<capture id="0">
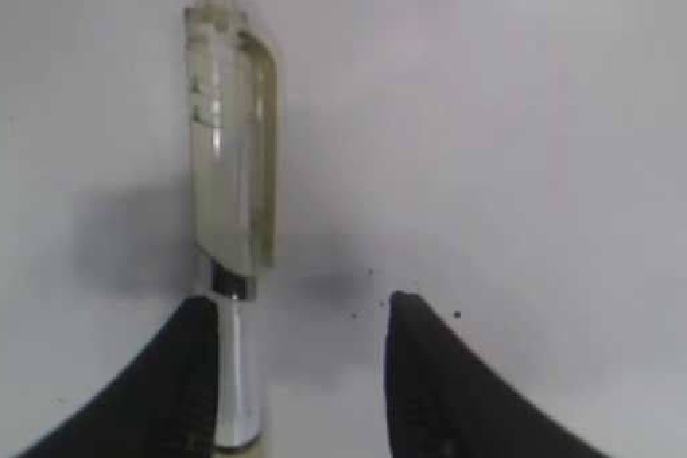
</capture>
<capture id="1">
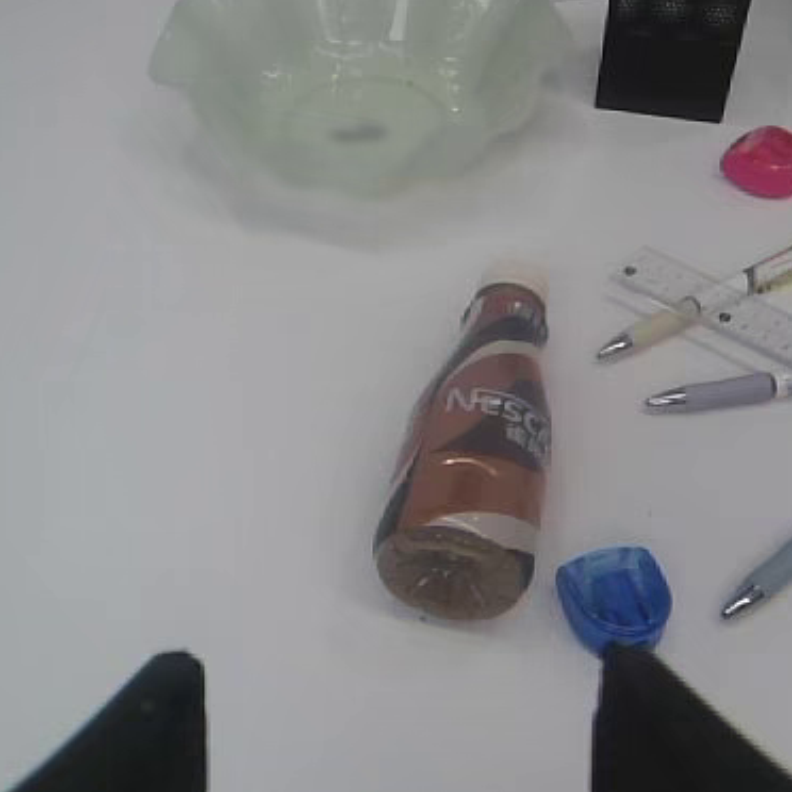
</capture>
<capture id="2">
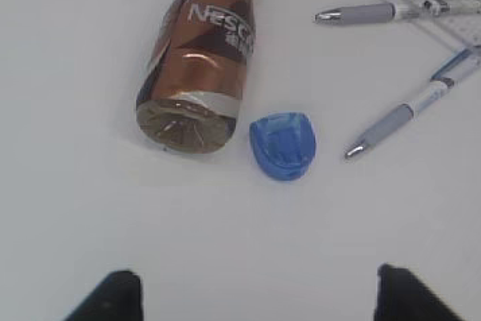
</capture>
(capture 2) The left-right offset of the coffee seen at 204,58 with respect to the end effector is 1.1 inches left.
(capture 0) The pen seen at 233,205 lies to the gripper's left.
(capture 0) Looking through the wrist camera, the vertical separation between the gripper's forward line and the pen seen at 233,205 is 1.0 inches up.
